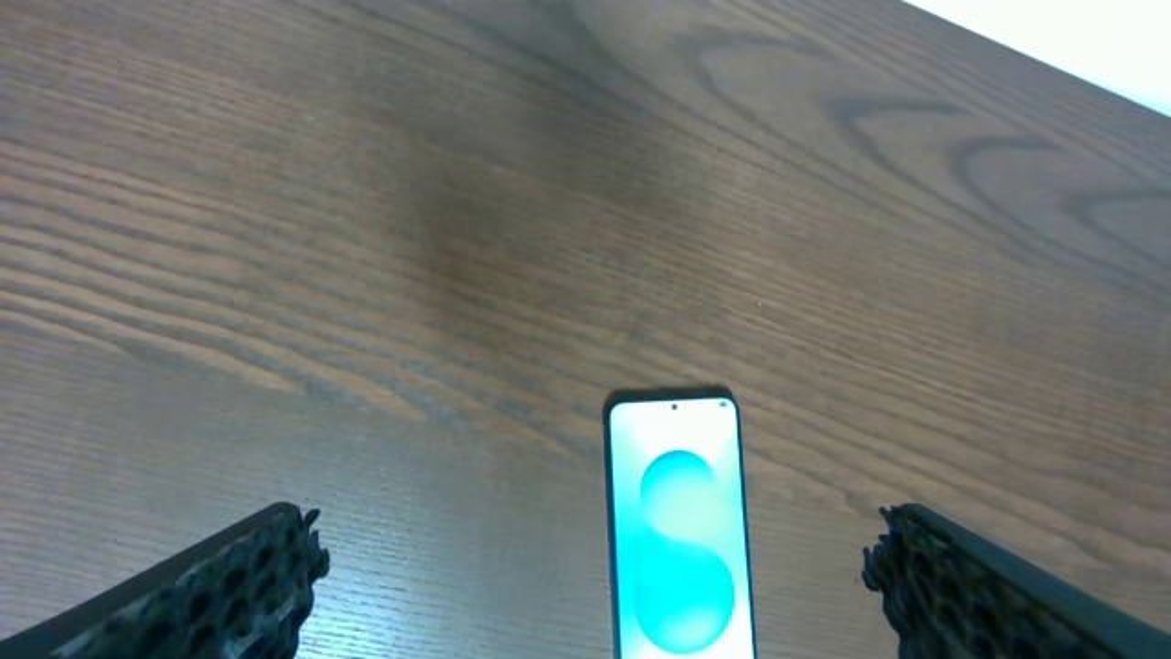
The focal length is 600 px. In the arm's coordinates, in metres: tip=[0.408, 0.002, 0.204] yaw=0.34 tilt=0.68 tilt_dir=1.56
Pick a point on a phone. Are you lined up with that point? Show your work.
Phone: pixel (681, 566)
Spot straight below the gripper: (473, 470)
Offset right in the image ≈ 0.106 m
Offset up in the image ≈ -0.048 m
Image right, in the arm's axes = (cos(yaw), sin(yaw)) = (cos(0.34), sin(0.34)) = (0.943, 0.333)
Image up, in the arm's axes = (-sin(yaw), cos(yaw)) = (-0.333, 0.943)
Move = offset right × image right + offset up × image up = 0.106 × (0.943, 0.333) + (-0.048) × (-0.333, 0.943) = (0.116, -0.010) m
Target = tip + move = (0.408, 0.002) + (0.116, -0.010) = (0.524, -0.008) m
Length of the move = √(0.116² + (-0.010)²) = 0.116 m
Lined up (within 0.02 m)? 0.116 ≥ 0.02, so no
